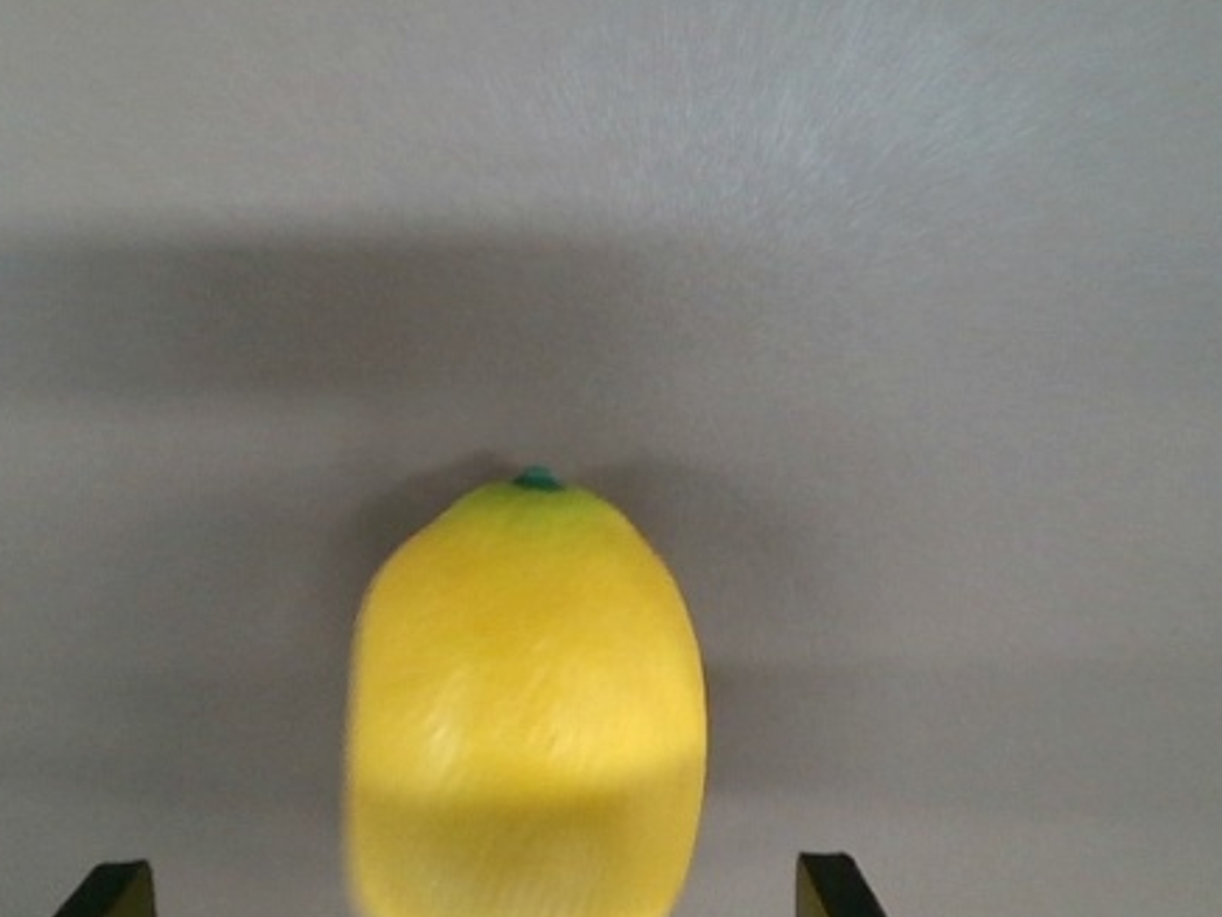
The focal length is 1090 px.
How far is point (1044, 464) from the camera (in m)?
0.202
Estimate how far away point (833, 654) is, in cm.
21.3
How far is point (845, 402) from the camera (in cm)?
20.0
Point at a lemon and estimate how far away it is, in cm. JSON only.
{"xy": [525, 688], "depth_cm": 15.5}
